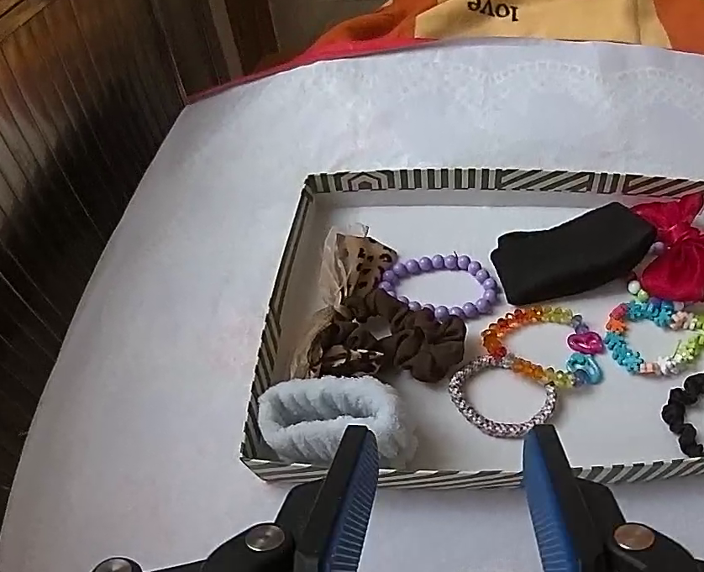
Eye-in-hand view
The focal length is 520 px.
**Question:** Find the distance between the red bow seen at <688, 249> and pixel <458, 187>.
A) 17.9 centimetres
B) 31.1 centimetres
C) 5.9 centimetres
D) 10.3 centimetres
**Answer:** A

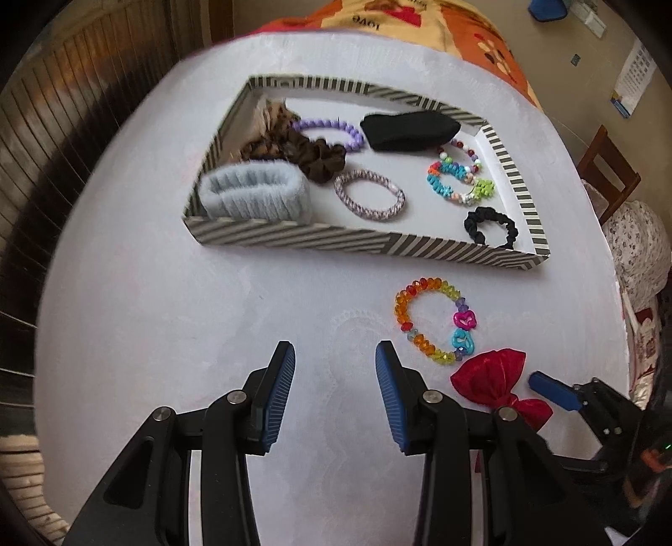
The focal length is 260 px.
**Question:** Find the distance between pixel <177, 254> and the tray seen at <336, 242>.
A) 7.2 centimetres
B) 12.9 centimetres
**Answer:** B

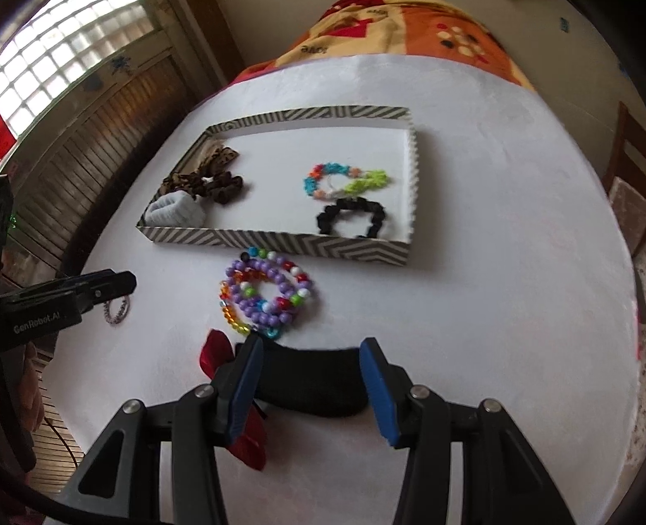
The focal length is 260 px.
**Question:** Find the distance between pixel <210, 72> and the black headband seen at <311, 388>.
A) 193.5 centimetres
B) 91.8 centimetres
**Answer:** B

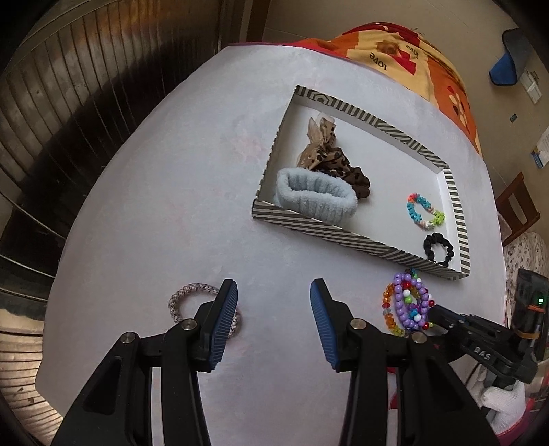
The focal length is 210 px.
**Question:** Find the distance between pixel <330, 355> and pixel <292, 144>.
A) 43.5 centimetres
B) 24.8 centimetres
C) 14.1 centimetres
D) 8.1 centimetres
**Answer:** B

